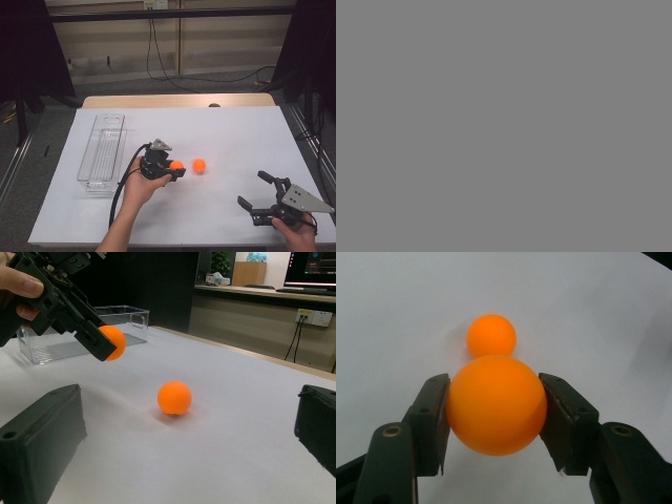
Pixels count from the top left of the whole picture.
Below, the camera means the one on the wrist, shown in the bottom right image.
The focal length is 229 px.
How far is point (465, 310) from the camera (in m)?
0.222
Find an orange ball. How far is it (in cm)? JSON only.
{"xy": [496, 404], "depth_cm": 6.8}
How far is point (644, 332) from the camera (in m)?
0.264
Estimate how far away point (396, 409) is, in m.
0.163
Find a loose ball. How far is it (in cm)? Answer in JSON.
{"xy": [491, 335], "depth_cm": 16.7}
